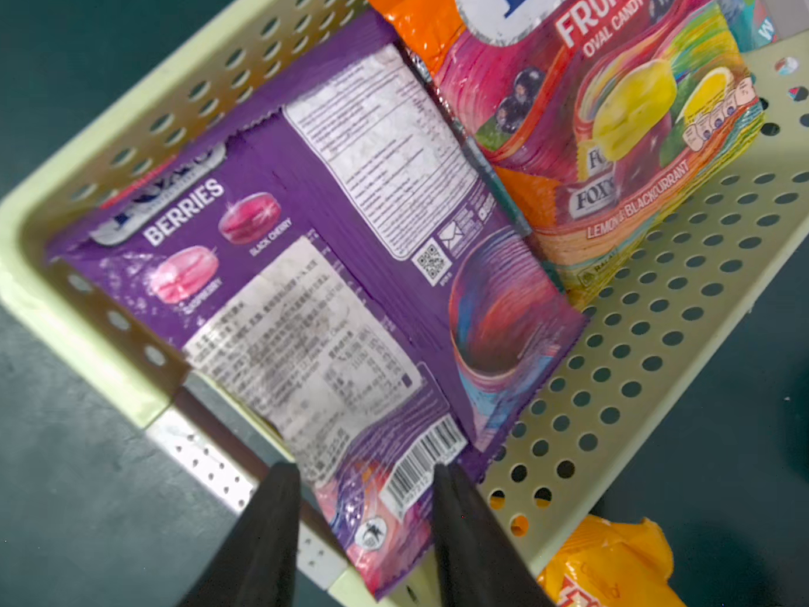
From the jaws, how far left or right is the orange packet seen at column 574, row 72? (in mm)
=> 86mm to the right, more or less.
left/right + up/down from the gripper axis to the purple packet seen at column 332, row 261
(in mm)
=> Move the gripper 10mm to the left and 27mm up.
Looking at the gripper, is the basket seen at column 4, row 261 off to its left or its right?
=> Going by the photo, left.
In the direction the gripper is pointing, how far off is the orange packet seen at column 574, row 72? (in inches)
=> Roughly 4.5in ahead of the tips.
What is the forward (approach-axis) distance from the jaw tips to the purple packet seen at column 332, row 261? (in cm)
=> I'd say 6.1cm.
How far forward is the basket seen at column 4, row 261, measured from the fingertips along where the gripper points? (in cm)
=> 2.9cm more.
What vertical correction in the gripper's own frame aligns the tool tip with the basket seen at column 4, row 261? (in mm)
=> The TCP, moving up or down in the gripper's own frame to center on the basket seen at column 4, row 261, needs to go 42mm up.
